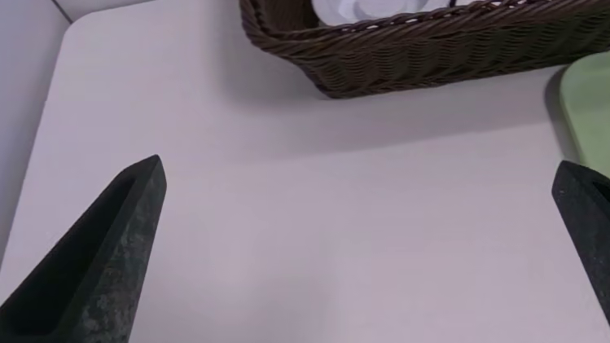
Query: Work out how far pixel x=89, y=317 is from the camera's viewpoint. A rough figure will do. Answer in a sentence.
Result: It's about 8 centimetres away.
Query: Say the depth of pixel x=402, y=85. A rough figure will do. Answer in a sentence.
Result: The camera is 40 centimetres from pixel x=402, y=85.
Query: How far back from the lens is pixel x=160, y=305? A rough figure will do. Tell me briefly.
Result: 36 centimetres.
